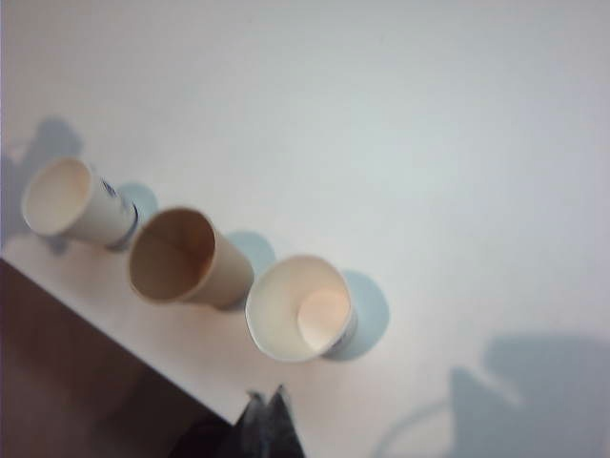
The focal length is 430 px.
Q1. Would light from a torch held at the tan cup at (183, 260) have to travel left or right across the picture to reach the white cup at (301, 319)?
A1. right

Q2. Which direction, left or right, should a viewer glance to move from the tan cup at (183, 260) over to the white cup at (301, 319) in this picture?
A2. right

